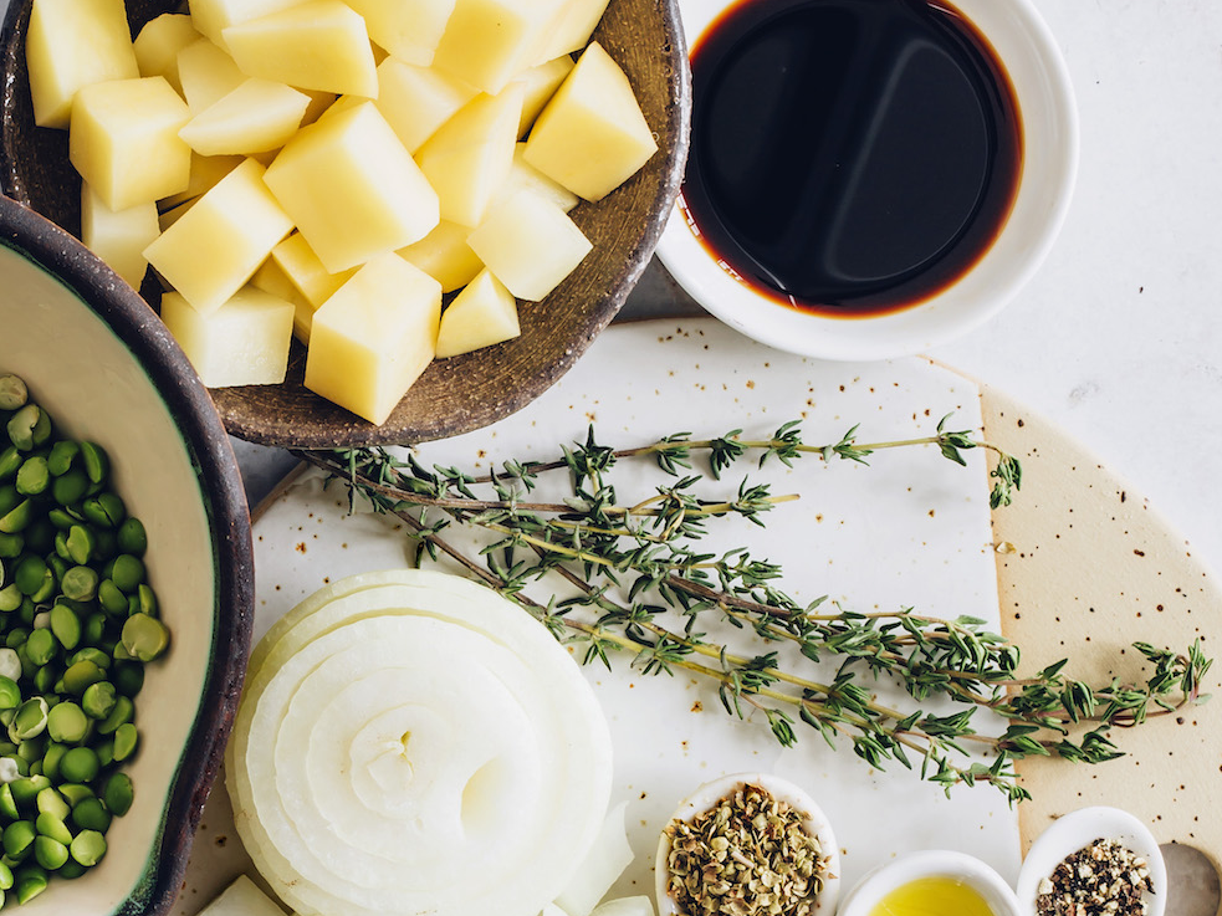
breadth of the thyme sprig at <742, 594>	6.0 cm.
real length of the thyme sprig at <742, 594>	17.7 cm.
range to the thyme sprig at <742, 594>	40.5 cm.
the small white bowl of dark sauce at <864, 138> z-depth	39.8 cm.
